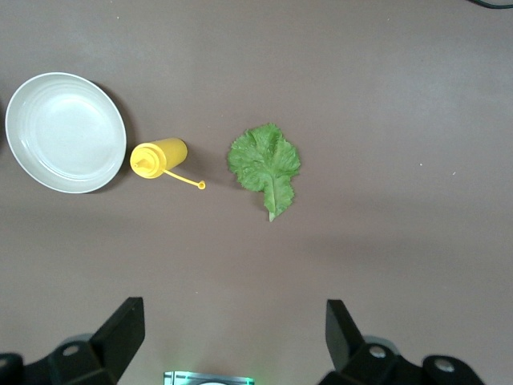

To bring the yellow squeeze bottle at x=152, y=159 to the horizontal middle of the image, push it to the right.
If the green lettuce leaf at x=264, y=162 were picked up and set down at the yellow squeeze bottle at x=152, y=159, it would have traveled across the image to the left.
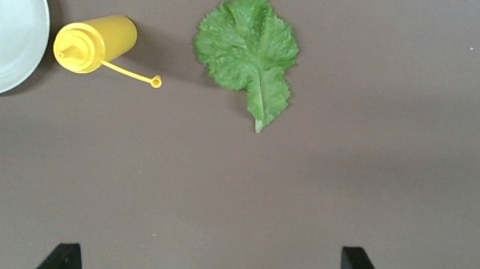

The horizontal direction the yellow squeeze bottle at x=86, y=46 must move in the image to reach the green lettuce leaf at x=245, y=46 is right.
